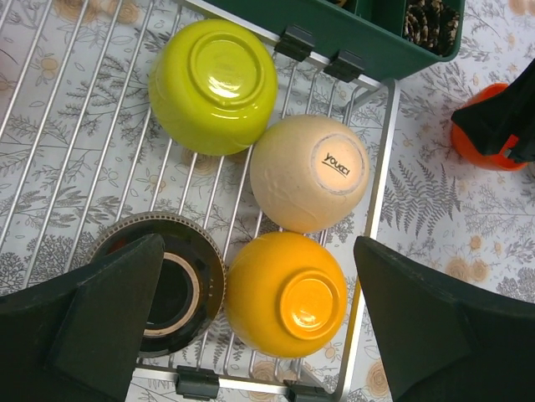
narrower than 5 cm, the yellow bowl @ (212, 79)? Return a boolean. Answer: false
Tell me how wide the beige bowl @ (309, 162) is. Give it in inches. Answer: Looks like 3.9 in.
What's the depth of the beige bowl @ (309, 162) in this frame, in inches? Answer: Roughly 9.8 in from the viewpoint.
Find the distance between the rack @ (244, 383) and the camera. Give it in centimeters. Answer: The rack @ (244, 383) sits about 25.8 cm away.
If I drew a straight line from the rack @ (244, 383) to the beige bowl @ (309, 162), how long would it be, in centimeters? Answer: Approximately 18.0 cm.
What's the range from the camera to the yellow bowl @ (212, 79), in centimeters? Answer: About 24.4 cm from the camera.
